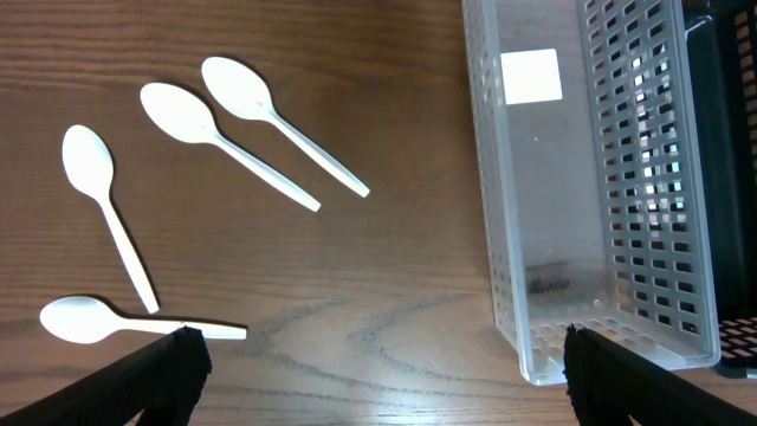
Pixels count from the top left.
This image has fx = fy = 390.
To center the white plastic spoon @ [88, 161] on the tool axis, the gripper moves 24.2 centimetres left and 2.8 centimetres down.
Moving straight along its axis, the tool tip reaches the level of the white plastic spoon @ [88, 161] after 23.0 centimetres.
